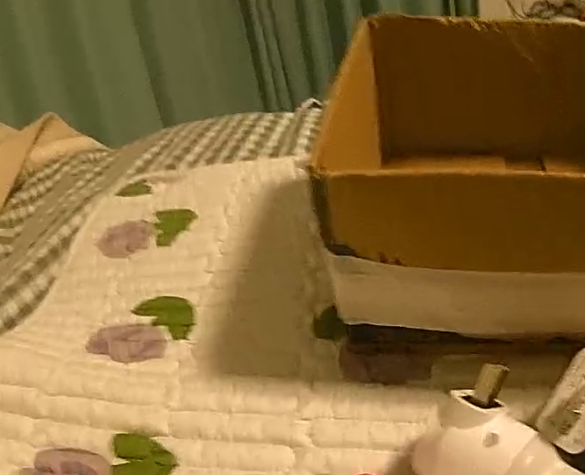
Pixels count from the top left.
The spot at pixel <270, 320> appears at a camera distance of 11.6 inches.
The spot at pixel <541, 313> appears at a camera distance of 8.4 inches.
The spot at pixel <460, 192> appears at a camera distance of 7.4 inches.
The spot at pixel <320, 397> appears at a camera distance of 9.6 inches.
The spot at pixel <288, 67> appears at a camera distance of 88.1 inches.
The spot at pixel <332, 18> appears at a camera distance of 83.3 inches.
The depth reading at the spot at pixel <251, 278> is 12.8 inches.
